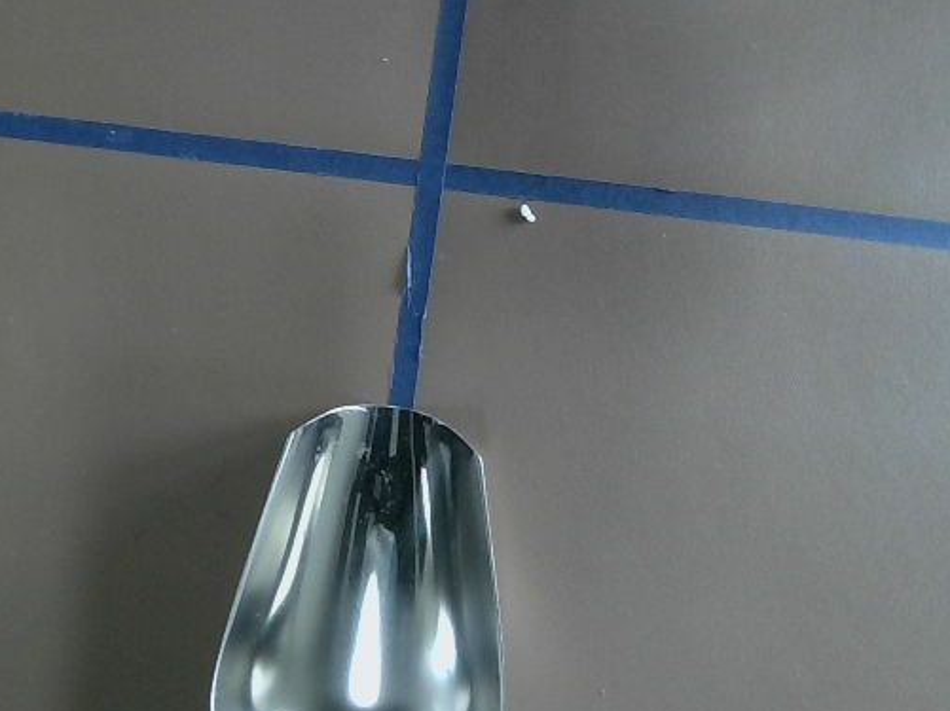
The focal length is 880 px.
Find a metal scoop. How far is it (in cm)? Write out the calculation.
Position in the image: (355, 698)
Opposite edges: (232, 609), (497, 609)
Size in pixels = 497 - 232 = 265 px
Actual size ≈ 9.3 cm
Distance = focal length * actual size / size in pixels = 880 * 9.3 / 265 = 30.9 cm
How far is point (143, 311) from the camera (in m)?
0.335
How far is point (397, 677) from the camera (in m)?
0.303
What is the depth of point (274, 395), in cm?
33.3
